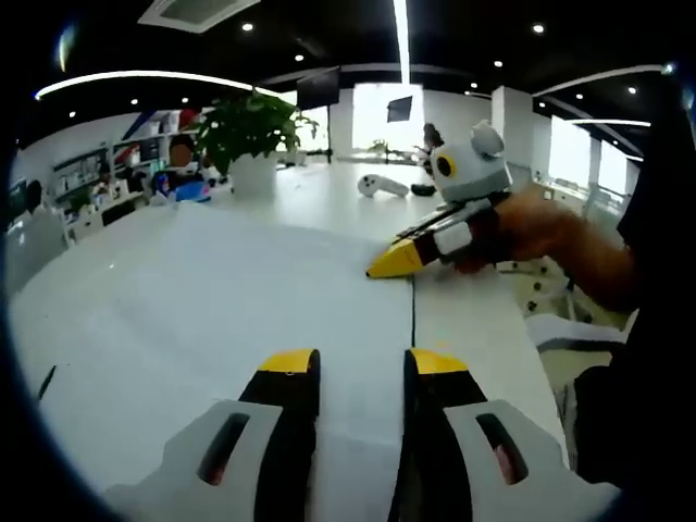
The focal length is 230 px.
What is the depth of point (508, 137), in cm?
355.1
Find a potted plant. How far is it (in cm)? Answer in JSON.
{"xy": [243, 131], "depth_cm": 47.8}
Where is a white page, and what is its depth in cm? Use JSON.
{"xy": [235, 290], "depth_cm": 19.5}
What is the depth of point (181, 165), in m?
1.201
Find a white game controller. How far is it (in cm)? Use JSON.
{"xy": [371, 184], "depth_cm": 56.3}
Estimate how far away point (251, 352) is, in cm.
13.1
